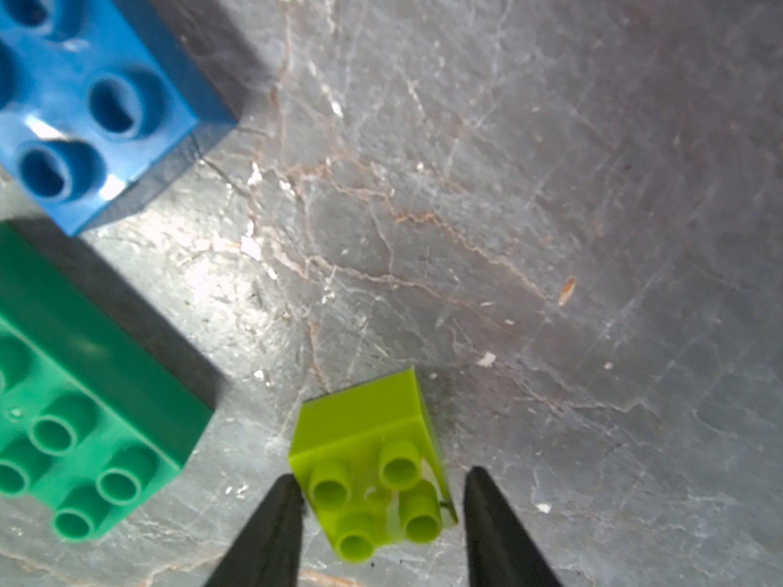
To face the small lime-green square brick at (366, 452) head-on, the arm should shift in its camera frame up.
To face the blue brick at (57, 64) head-on, the arm should shift in its camera frame up.
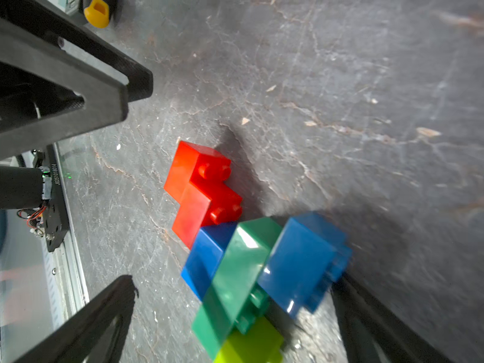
To face the small lime-green square brick at (254, 347) head-on, the arm should shift in its camera frame down.
To face the blue brick at (309, 259) head-on, the arm should shift in its camera frame up.
